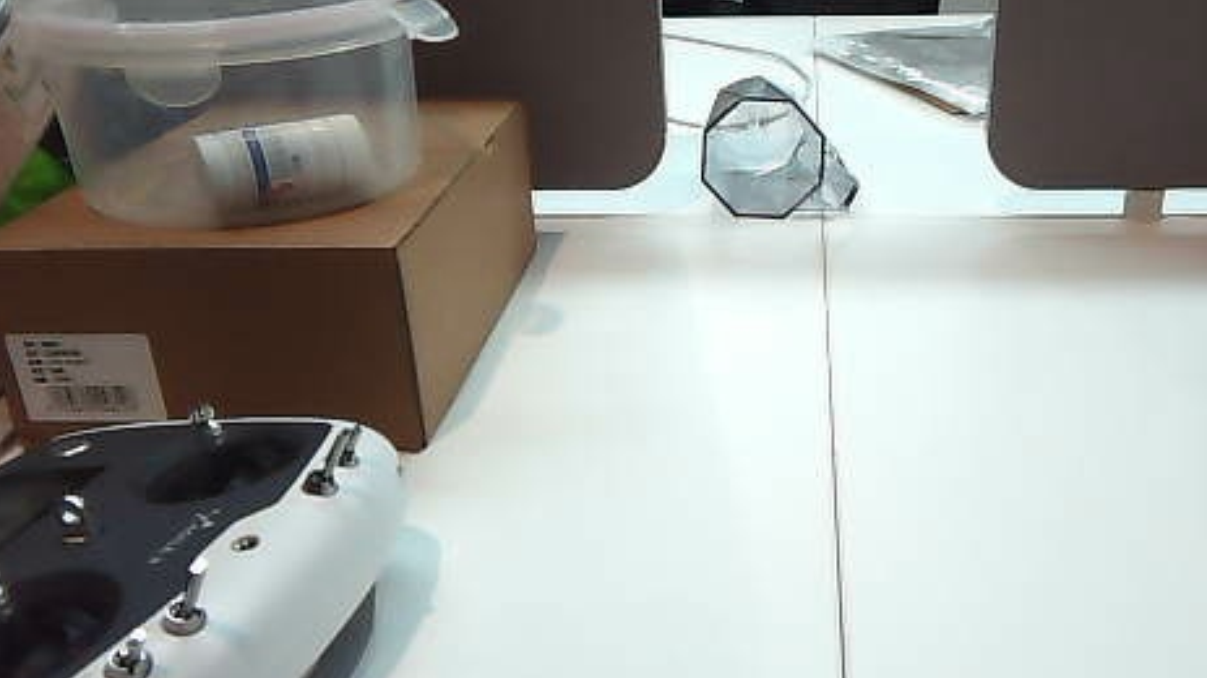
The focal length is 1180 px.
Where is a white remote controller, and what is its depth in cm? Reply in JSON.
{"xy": [118, 606], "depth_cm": 32.0}
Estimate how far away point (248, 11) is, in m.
0.52
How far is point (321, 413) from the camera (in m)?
0.50
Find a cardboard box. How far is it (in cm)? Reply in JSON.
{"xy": [264, 264], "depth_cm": 46.8}
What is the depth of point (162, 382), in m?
0.49
